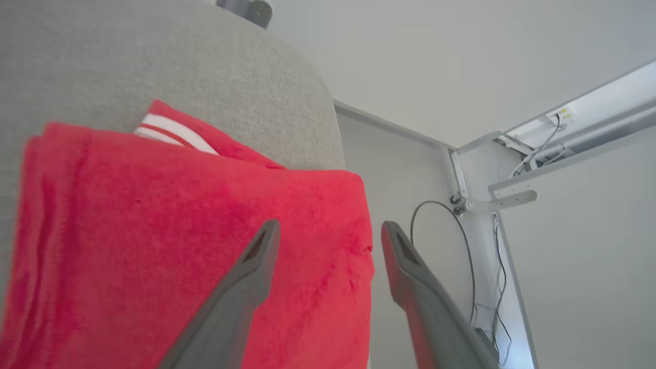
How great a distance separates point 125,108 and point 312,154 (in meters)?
0.169

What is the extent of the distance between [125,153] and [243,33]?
0.216m

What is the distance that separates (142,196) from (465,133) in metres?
1.124

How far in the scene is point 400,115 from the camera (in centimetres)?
90.0

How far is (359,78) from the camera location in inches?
28.37

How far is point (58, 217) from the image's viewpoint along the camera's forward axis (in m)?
0.123

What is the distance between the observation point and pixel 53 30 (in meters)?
0.172

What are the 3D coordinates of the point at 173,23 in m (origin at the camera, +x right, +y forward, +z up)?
(-0.147, 0.239, 0.153)

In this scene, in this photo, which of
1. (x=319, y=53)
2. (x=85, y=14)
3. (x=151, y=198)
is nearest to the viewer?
(x=151, y=198)

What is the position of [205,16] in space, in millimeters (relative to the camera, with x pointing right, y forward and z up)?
(-130, 268, 180)

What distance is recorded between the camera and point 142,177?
5.67 inches

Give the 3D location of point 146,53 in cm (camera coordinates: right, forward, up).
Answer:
(-15.2, 20.9, 11.0)

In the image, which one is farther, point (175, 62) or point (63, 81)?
point (175, 62)

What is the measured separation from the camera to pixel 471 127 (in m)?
0.989

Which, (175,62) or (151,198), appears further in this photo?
(175,62)

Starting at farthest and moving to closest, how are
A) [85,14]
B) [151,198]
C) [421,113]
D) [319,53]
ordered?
[421,113]
[319,53]
[85,14]
[151,198]

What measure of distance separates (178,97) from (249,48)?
12.0cm

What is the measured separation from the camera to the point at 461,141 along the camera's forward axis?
1095mm

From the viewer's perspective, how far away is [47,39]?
16.7cm

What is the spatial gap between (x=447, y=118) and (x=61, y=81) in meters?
0.998

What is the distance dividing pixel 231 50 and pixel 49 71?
15.4 centimetres

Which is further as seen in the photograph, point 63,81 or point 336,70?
point 336,70

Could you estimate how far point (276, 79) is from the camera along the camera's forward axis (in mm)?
301
